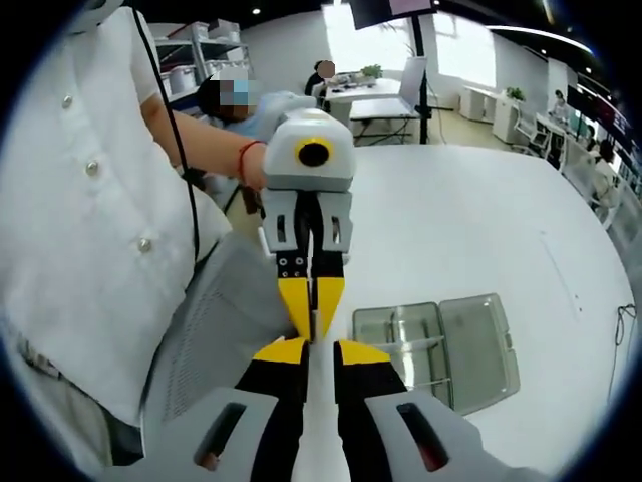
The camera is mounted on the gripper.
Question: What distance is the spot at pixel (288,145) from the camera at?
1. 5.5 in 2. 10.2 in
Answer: 1. 5.5 in

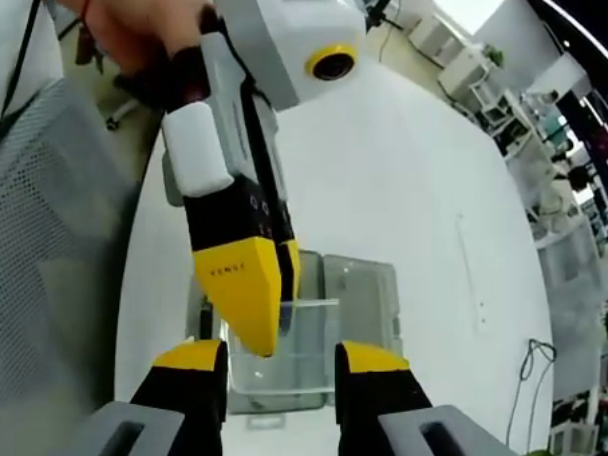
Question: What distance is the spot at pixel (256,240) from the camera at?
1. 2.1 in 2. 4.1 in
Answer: 2. 4.1 in

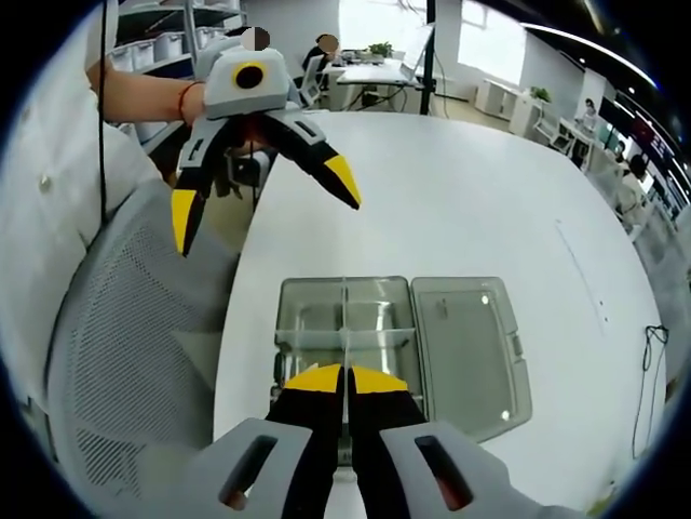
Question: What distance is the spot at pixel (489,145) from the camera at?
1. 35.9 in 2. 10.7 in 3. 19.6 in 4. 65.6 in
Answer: 3. 19.6 in

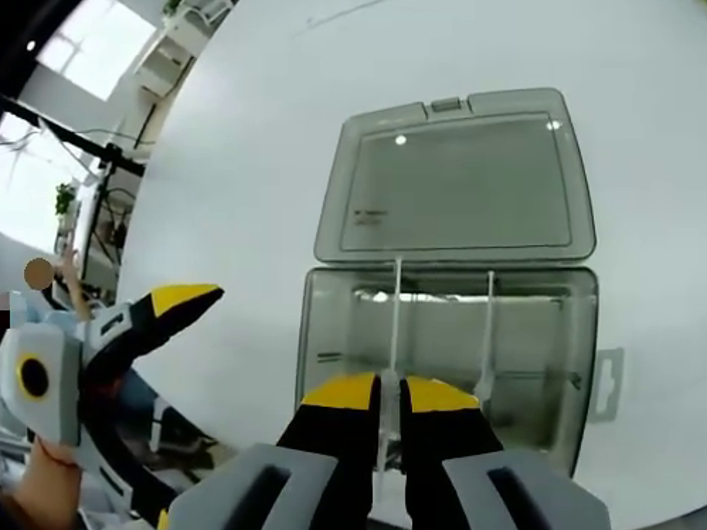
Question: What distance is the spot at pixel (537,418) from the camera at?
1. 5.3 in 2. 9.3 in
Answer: 1. 5.3 in

